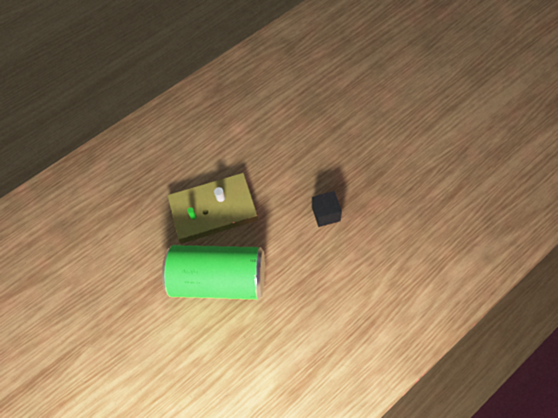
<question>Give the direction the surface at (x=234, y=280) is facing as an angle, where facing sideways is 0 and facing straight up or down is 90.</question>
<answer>53 degrees.</answer>
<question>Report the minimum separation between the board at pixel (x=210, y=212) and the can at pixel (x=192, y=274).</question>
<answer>0.8 inches.</answer>
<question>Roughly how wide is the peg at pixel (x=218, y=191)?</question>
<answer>0.5 inches.</answer>
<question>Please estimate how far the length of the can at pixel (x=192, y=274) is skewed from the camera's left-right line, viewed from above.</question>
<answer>3 degrees.</answer>
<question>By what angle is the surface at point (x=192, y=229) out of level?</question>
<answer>1 degree.</answer>
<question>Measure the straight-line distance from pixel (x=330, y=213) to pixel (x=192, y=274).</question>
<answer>7.8 inches.</answer>
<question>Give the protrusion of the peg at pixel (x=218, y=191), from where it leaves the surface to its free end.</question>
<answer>0.8 inches.</answer>
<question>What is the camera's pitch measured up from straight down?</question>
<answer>27 degrees.</answer>
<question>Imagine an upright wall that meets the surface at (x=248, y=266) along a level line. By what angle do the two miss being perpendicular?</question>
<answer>6 degrees.</answer>
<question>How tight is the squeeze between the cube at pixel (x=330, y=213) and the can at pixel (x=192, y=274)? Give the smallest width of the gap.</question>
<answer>3.4 inches.</answer>
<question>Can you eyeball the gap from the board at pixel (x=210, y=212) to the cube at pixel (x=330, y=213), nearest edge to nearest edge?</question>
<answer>3.1 inches.</answer>
